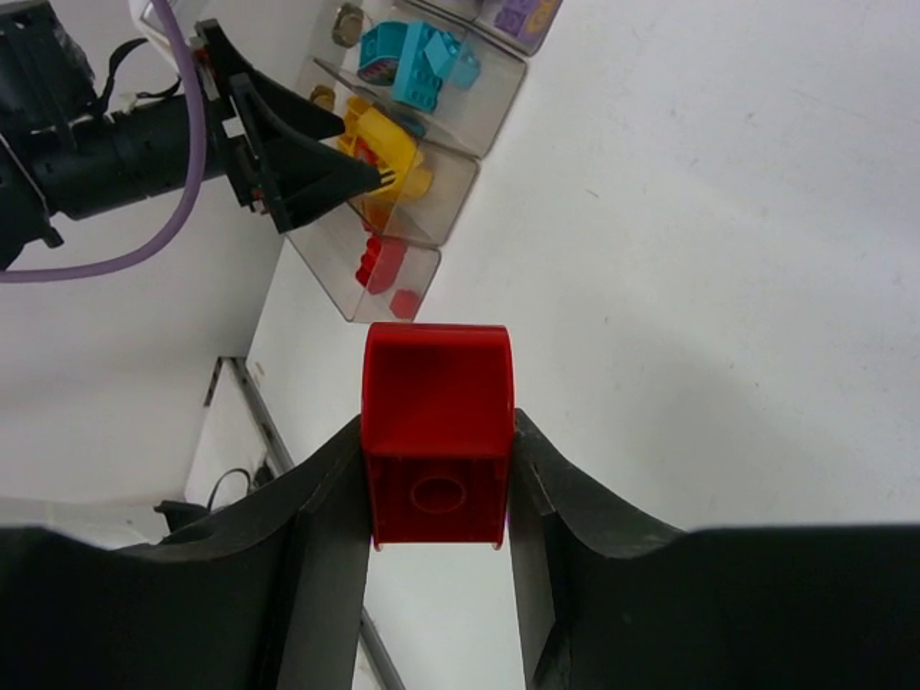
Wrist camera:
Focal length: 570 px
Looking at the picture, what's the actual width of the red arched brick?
3.2 cm
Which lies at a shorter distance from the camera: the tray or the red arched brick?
the red arched brick
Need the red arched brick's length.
5.1 cm
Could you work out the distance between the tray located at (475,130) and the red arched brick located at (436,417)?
36.4 cm
